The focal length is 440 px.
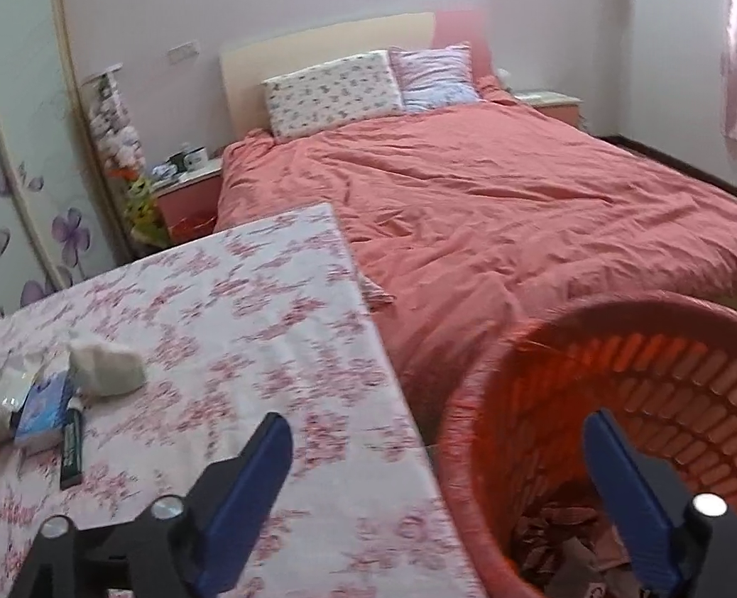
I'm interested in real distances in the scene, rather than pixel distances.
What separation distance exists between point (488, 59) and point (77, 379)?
256.5 centimetres

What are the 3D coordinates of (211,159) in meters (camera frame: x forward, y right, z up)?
(2.215, -0.881, 0.759)

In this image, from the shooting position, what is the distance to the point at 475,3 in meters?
2.10

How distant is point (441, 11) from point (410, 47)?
31.3 centimetres

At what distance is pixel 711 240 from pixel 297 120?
6.094 feet

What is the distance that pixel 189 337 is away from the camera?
0.35 metres

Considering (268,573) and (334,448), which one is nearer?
(268,573)

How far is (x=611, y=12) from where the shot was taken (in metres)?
2.20

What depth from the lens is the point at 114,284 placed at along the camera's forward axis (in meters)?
0.48

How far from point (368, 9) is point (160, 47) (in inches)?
46.19

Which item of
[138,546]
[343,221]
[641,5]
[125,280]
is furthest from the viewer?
[641,5]

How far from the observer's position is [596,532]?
32.7 cm

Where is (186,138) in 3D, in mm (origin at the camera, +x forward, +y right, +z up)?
(2217, -1062, 898)

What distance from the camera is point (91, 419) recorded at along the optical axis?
28.5 centimetres

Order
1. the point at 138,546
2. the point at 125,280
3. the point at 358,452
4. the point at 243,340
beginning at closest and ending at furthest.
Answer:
the point at 138,546
the point at 358,452
the point at 243,340
the point at 125,280

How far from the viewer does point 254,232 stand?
503 mm

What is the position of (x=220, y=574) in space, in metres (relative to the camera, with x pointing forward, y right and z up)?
(0.066, -0.030, -0.050)

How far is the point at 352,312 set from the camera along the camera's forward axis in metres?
0.33

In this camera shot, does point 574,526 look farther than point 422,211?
No

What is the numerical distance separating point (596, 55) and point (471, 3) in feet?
3.26

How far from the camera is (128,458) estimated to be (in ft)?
0.81

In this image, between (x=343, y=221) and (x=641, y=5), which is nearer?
(x=343, y=221)

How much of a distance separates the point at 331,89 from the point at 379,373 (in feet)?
6.82
